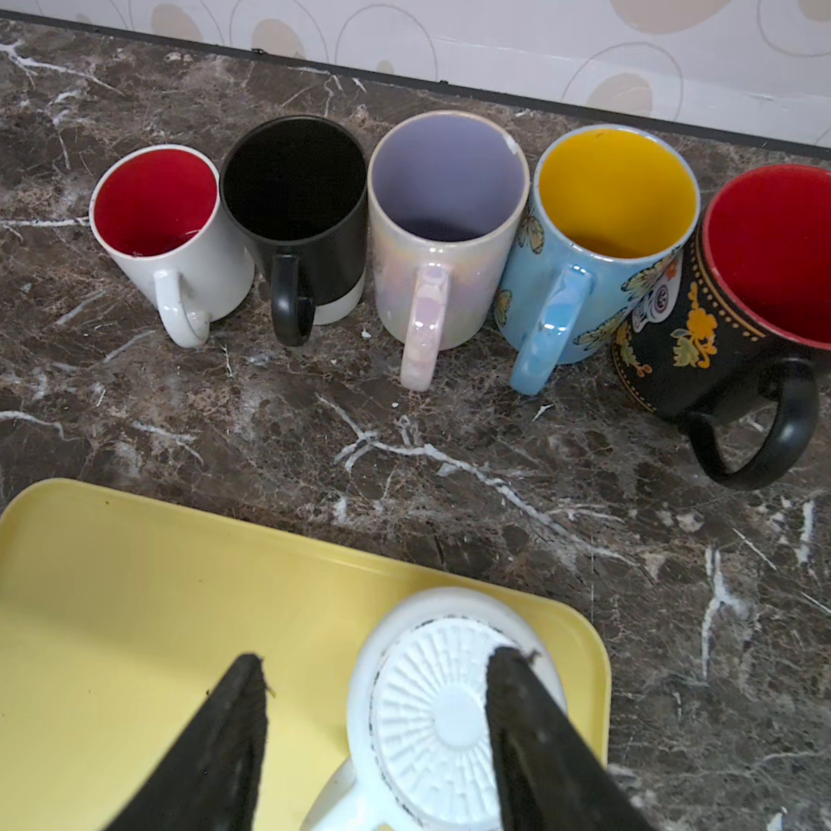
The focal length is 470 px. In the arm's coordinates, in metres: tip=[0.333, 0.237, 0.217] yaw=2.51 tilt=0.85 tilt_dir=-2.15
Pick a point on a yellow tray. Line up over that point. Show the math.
Yellow tray: pixel (123, 594)
Spot straight below the gripper: (388, 641)
Error right in the image ≈ -0.168 m
Error up in the image ≈ 0.021 m
Image right, in the arm's axes = (cos(yaw), sin(yaw)) = (cos(2.51), sin(2.51)) = (-0.807, 0.590)
Image up, in the arm's axes = (-sin(yaw), cos(yaw)) = (-0.590, -0.807)
Move = error right · image right + error up · image up = -0.168 · (-0.807, 0.590) + 0.021 · (-0.590, -0.807) = (0.123, -0.116) m
Goal = tip + move = (0.333, 0.237) + (0.123, -0.116) = (0.456, 0.121) m
Length of the move = √(0.123² + (-0.116)²) = 0.169 m
Lined up before the move (within 0.02 m)? 0.169 ≥ 0.02, so no
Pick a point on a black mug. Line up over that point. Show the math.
Black mug: pixel (296, 173)
Spot straight below the gripper: (388, 641)
Error right in the image ≈ -0.057 m
Error up in the image ≈ 0.263 m
Image right, in the arm's axes = (cos(yaw), sin(yaw)) = (cos(2.51), sin(2.51)) = (-0.807, 0.590)
Image up, in the arm's axes = (-sin(yaw), cos(yaw)) = (-0.590, -0.807)
Move = error right · image right + error up · image up = -0.057 · (-0.807, 0.590) + 0.263 · (-0.590, -0.807) = (-0.109, -0.246) m
Goal = tip + move = (0.333, 0.237) + (-0.109, -0.246) = (0.224, -0.009) m
Length of the move = √((-0.109)² + (-0.246)²) = 0.269 m
Lined up before the move (within 0.02 m)? 0.269 ≥ 0.02, so no
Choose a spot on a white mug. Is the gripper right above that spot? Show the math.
White mug: pixel (161, 223)
Spot straight below the gripper: (388, 641)
Error right in the image ≈ -0.163 m
Error up in the image ≈ 0.256 m
Image right, in the arm's axes = (cos(yaw), sin(yaw)) = (cos(2.51), sin(2.51)) = (-0.807, 0.590)
Image up, in the arm's axes = (-sin(yaw), cos(yaw)) = (-0.590, -0.807)
Move = error right · image right + error up · image up = -0.163 · (-0.807, 0.590) + 0.256 · (-0.590, -0.807) = (-0.019, -0.303) m
Goal = tip + move = (0.333, 0.237) + (-0.019, -0.303) = (0.314, -0.066) m
Length of the move = √((-0.019)² + (-0.303)²) = 0.304 m
Lined up (within 0.02 m)? 0.304 ≥ 0.02, so no
